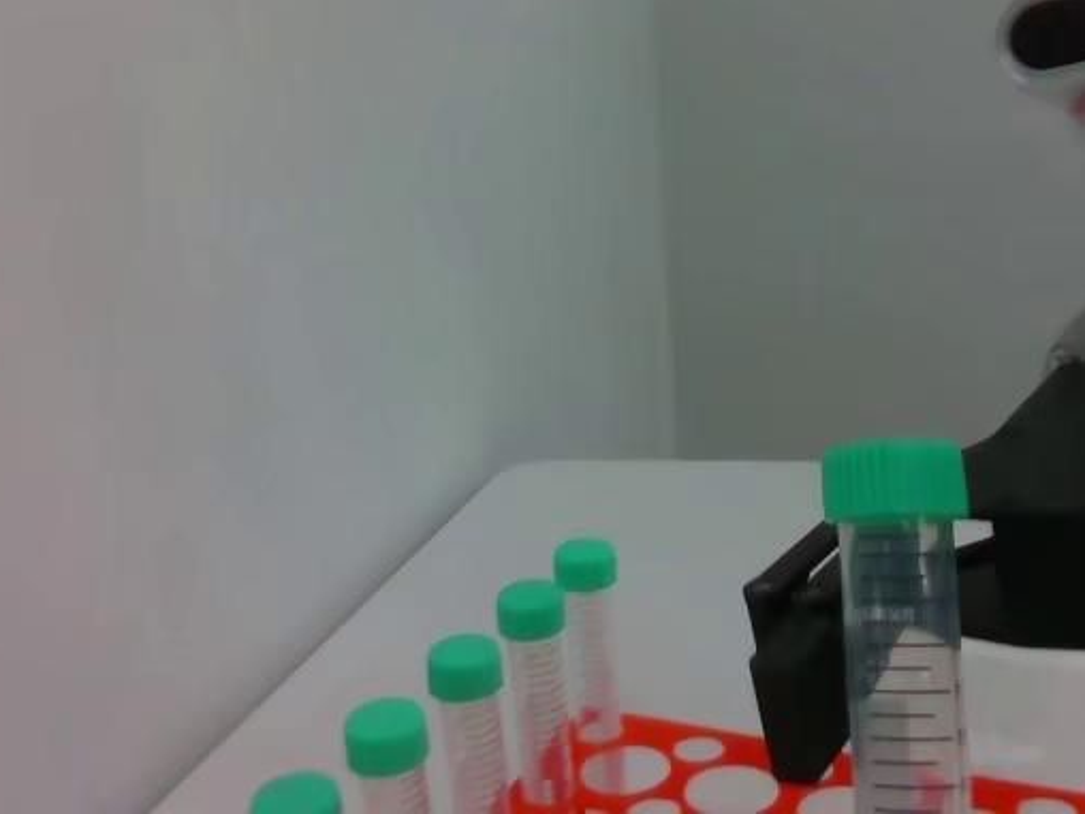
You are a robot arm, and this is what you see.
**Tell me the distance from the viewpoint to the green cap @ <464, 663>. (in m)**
0.341

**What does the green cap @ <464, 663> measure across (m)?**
0.019

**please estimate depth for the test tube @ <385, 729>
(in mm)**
313

